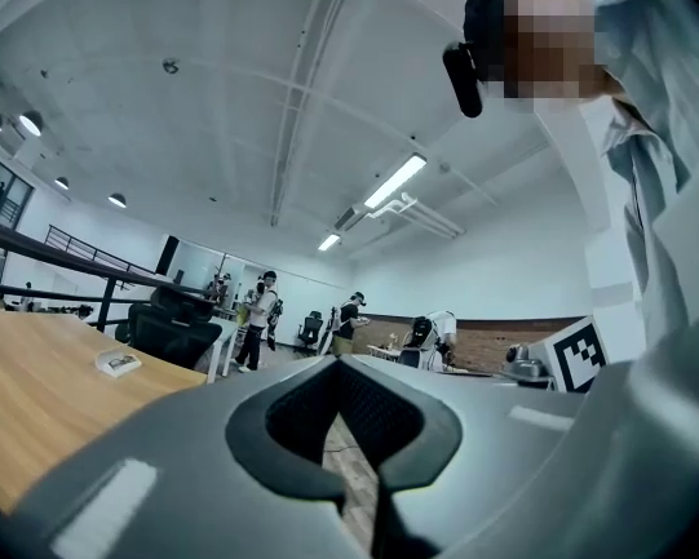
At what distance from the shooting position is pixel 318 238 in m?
5.84

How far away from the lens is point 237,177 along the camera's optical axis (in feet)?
12.28

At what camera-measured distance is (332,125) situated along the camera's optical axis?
7.185 ft

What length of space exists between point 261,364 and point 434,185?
424.6 centimetres

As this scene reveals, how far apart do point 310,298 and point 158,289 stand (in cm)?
487.2

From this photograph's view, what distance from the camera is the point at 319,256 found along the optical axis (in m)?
5.80

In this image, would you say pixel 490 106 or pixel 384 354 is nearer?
pixel 490 106

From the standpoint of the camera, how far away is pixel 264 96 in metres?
1.82

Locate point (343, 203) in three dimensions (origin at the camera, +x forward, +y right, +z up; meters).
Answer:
(4.013, -0.131, 1.658)

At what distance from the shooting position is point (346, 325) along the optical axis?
9.799 ft

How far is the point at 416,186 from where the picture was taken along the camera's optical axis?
2802 millimetres

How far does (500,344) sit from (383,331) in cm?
256.1

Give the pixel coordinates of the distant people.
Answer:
[261,315]

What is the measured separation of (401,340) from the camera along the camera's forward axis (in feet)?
12.68

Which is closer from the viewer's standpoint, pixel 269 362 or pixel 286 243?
pixel 269 362

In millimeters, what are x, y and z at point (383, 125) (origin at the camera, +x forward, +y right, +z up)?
(1650, 376, 1585)

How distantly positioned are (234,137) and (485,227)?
14.842 ft

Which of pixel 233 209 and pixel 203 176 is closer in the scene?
pixel 203 176
